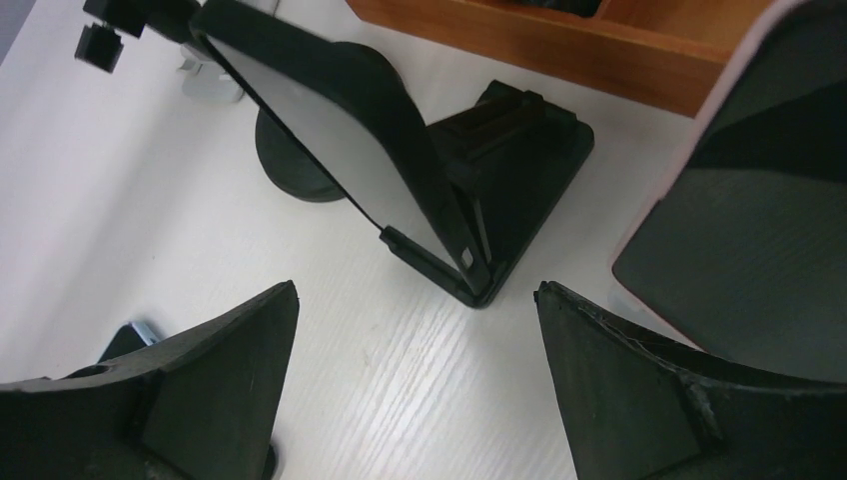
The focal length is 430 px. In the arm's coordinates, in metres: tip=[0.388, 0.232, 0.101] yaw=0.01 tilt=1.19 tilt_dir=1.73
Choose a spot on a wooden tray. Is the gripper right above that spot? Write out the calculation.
Wooden tray: pixel (645, 52)
Spot straight below the gripper: (478, 315)
Error right in the picture: about 0.091 m
Error up in the picture: about 0.105 m
Picture right, in the arm's axes = (cos(yaw), sin(yaw)) = (cos(0.01), sin(0.01)) = (1.000, 0.010)
Picture up, in the arm's axes = (-sin(yaw), cos(yaw)) = (-0.010, 1.000)
Move = error right * picture right + error up * picture up = 0.091 * (1.000, 0.010) + 0.105 * (-0.010, 1.000) = (0.090, 0.106) m
Goal = tip + move = (0.388, 0.232) + (0.090, 0.106) = (0.478, 0.338) m
Length of the move = sqrt(0.090^2 + 0.106^2) = 0.139 m
Lined up (within 0.02 m)? 0.139 >= 0.02, so no
